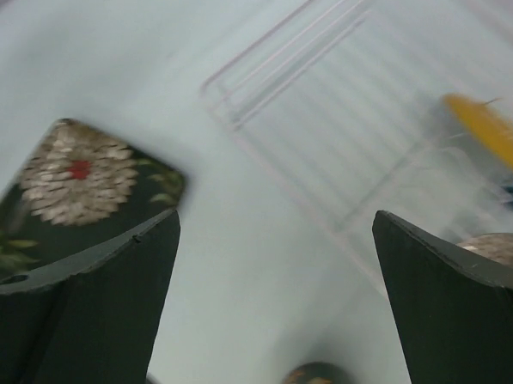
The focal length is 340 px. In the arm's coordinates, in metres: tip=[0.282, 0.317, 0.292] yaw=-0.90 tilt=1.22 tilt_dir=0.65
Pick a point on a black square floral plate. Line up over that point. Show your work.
Black square floral plate: at (87, 186)
Where the gripper would land: (265, 263)
Error right in the picture ≈ -0.219 m
Error up in the picture ≈ 0.087 m
Picture right, in the arm's axes = (cos(yaw), sin(yaw)) = (cos(-0.90), sin(-0.90)) = (0.622, -0.783)
Picture up, in the arm's axes = (-sin(yaw), cos(yaw)) = (0.783, 0.622)
Move = error right × picture right + error up × picture up = -0.219 × (0.622, -0.783) + 0.087 × (0.783, 0.622) = (-0.068, 0.226) m
Target = tip + move = (0.282, 0.317) + (-0.068, 0.226) = (0.214, 0.543) m
Length of the move = √((-0.068)² + 0.226²) = 0.236 m
Lined up already (within 0.02 m)? 0.236 ≥ 0.02, so no
